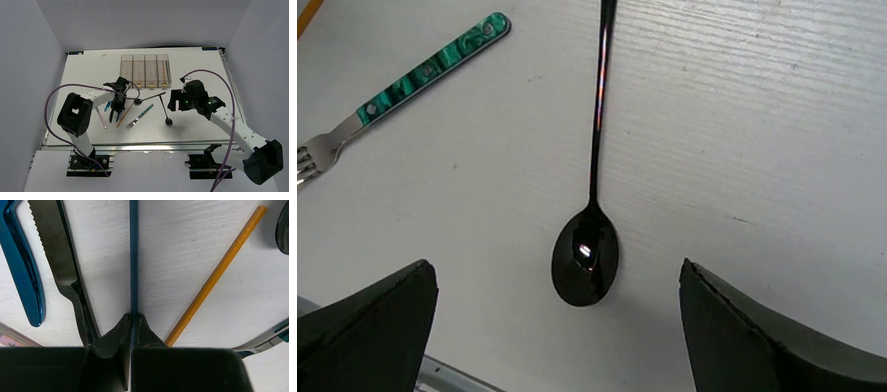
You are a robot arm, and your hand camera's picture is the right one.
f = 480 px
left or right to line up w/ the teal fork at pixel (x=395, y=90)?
Left.

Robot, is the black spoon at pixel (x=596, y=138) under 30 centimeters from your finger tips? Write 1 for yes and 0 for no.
1

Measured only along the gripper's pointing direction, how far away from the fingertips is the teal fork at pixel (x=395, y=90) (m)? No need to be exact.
Close to 0.16 meters.

